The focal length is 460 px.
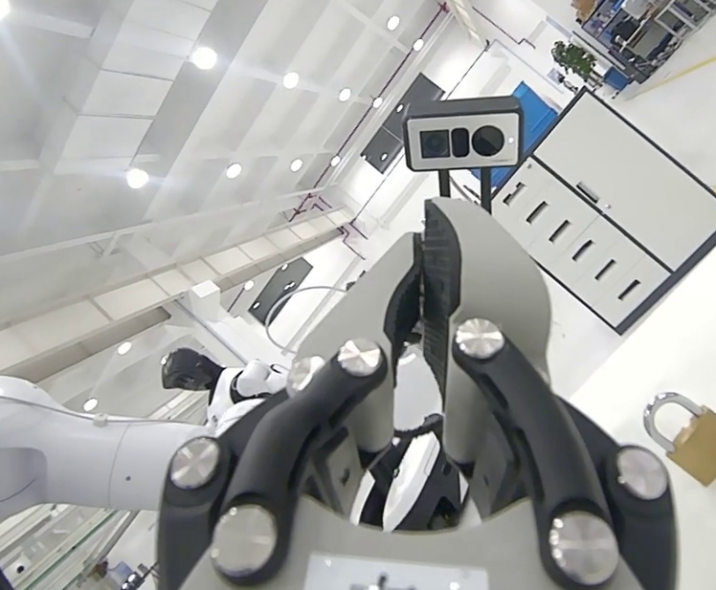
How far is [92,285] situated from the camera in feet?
16.532

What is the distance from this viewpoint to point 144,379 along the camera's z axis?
582.2 cm

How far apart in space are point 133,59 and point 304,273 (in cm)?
345.8

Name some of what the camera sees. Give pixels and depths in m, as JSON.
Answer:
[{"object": "lock", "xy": [692, 438], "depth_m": 0.297}]

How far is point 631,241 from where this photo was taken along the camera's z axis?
67.64 inches

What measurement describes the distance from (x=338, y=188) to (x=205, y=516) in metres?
6.541

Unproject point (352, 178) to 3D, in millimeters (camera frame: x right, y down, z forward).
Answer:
(-33, -1652, 6307)

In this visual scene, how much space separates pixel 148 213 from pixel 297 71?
2297mm

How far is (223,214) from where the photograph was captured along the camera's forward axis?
19.326ft

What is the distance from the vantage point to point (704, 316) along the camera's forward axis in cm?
40.7

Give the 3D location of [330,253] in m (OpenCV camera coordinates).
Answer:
(-0.324, -0.581, 6.272)

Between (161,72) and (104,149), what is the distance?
2.756 feet

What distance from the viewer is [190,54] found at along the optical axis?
3.873 m

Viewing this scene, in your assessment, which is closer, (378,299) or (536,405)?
(536,405)

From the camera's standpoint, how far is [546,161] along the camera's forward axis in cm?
169.1

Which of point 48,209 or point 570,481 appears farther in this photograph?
point 48,209

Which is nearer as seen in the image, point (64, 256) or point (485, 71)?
point (64, 256)

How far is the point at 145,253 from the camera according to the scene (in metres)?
5.321
